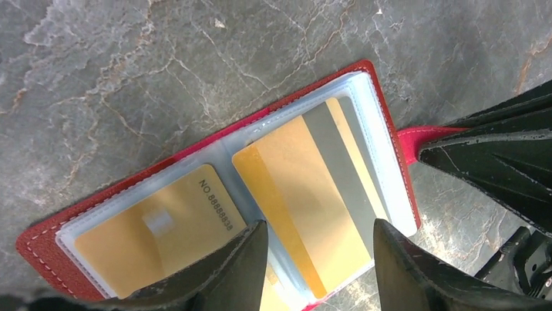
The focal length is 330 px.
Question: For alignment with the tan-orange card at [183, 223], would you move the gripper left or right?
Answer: left

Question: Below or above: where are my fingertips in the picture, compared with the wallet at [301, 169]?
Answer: below

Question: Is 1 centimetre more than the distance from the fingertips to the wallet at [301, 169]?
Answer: no

